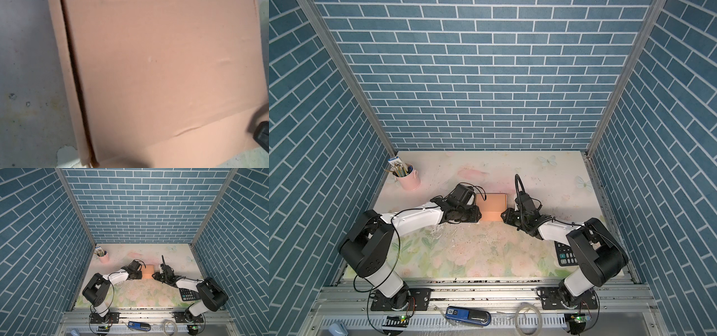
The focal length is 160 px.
Along the camera's viewing axis, the box near (162, 45) is 100 mm out.
From where the picture was taken, the spot at pixel (263, 12) is about 212 mm away.
Of the spot at pixel (145, 4) and the spot at pixel (234, 9), the camera is farther from the spot at pixel (234, 9).
Looking through the camera, the spot at pixel (171, 108) is about 101 mm away.
The actual distance between the box near (162, 45) and the spot at pixel (171, 108) is close to 35 mm.
